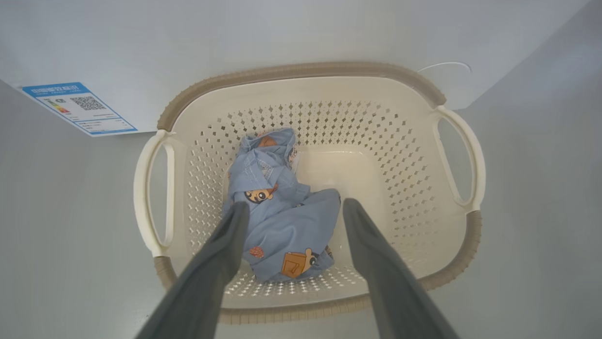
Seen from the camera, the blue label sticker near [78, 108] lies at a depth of 272 mm.
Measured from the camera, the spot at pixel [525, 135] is 386 mm away.
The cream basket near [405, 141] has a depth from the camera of 292 mm.
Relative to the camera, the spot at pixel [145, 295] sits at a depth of 305 mm.
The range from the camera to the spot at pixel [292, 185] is 301 mm.
